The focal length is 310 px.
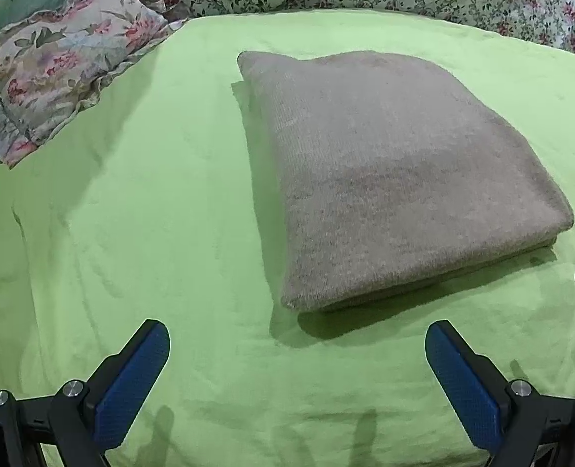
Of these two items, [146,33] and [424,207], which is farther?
[146,33]

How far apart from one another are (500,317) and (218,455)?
0.196 m

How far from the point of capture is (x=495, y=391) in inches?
2.44

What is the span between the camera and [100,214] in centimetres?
24.9

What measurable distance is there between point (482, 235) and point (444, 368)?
11.5cm

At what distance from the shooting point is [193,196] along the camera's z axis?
254mm

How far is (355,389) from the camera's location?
0.155 m

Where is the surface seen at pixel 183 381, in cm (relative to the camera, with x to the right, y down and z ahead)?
(-6.2, 8.8, 16.2)

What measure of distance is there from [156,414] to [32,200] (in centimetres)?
29.0

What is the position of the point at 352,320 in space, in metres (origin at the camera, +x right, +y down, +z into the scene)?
(0.039, 0.053, 0.180)

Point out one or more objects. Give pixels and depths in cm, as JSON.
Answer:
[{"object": "grey-brown knitted garment", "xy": [383, 177], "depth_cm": 17.9}, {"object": "lime-green sheet", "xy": [128, 221], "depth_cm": 24.2}, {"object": "ruffled floral pillow", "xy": [57, 61], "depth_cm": 33.1}]

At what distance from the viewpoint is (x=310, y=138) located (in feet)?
0.630

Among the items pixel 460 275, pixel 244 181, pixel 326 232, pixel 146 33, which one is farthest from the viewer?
pixel 146 33

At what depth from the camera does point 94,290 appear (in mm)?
201

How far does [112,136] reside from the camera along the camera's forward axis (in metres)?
0.334

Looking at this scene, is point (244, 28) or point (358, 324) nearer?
point (358, 324)

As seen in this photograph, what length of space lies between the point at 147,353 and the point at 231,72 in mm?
396

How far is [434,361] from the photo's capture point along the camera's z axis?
0.100m
